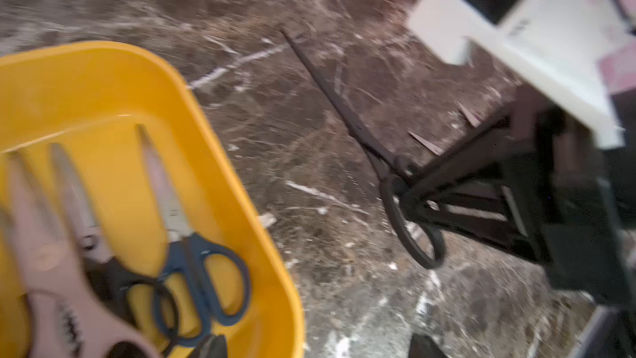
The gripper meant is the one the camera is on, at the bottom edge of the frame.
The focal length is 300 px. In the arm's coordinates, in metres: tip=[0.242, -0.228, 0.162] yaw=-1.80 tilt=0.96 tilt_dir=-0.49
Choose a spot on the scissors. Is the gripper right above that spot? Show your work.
Scissors: at (189, 248)
Spot straight below the gripper: (248, 340)
Error right in the picture ~ -0.050 m
Error up in the picture ~ 0.058 m
Picture right, in the arm's axes = (cos(yaw), sin(yaw)) = (cos(-1.80), sin(-1.80)) = (-0.227, -0.974)
Picture up, in the arm's axes = (-sin(yaw), cos(yaw)) = (0.974, -0.227)
Move = error right * picture right + error up * picture up = -0.050 * (-0.227, -0.974) + 0.058 * (0.974, -0.227) = (0.068, 0.036) m
Goal = tip + move = (0.242, -0.228) + (0.068, 0.036) = (0.310, -0.192) m
Length of the move = sqrt(0.068**2 + 0.036**2) = 0.077 m
Lined up (within 0.02 m)? 0.077 >= 0.02, so no
